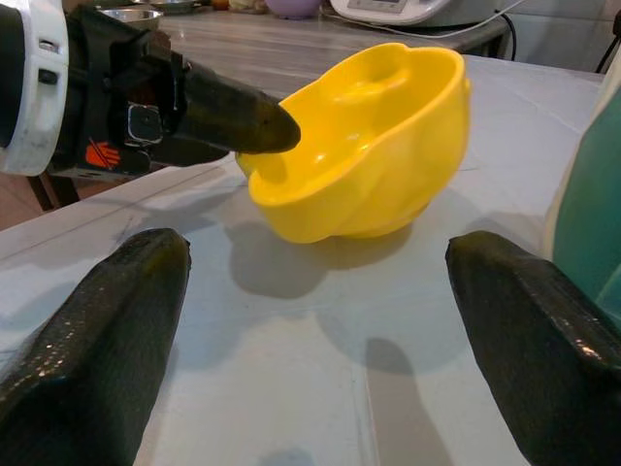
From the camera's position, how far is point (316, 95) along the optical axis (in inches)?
9.27

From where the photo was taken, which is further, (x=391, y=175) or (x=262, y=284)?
(x=262, y=284)

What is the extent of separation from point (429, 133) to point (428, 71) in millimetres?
68

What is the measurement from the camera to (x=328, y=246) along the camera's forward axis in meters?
0.205

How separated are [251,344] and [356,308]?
0.047 m

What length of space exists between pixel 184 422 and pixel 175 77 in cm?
12.1

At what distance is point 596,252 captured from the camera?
5.26 inches

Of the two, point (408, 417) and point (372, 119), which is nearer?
point (408, 417)

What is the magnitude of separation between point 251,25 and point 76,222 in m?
0.702

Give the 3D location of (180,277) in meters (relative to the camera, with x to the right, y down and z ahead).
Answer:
(-0.030, 0.012, 0.093)

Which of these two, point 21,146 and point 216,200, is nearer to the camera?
point 21,146

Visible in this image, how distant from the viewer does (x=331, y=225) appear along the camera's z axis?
0.161 metres

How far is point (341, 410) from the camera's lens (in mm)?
132

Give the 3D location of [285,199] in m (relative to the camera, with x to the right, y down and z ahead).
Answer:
(-0.009, -0.011, 0.155)

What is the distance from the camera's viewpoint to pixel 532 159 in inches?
11.57

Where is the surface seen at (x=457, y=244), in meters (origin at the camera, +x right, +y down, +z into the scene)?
(0.036, 0.004, 0.097)

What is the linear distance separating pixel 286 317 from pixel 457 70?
0.125 metres

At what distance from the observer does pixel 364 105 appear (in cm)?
23.4

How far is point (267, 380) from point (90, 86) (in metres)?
0.119

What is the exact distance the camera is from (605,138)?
13.2cm

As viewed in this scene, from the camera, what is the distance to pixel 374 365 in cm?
14.6

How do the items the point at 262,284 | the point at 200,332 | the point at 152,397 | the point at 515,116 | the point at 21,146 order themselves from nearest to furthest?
the point at 152,397, the point at 21,146, the point at 200,332, the point at 262,284, the point at 515,116

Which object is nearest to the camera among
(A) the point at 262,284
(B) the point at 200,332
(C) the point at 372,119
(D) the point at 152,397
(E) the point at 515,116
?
(D) the point at 152,397
